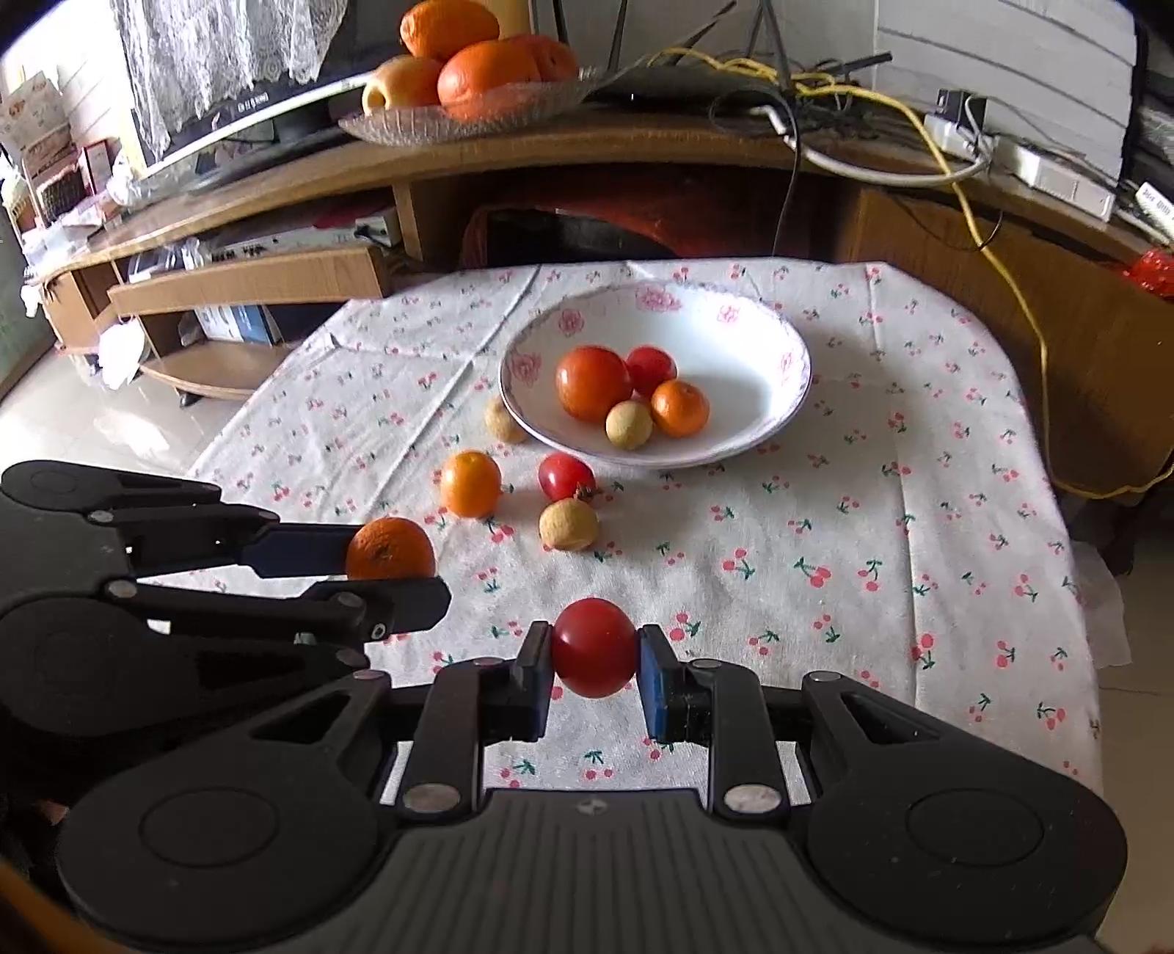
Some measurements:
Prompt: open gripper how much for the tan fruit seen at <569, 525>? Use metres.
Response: 0.028 m

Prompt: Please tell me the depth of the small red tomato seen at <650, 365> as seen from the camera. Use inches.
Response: 12.1 in

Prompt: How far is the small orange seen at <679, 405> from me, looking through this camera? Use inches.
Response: 11.2 in

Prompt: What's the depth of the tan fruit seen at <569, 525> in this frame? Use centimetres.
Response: 25.3 cm

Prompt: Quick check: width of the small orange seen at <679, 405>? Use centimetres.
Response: 3.2 cm

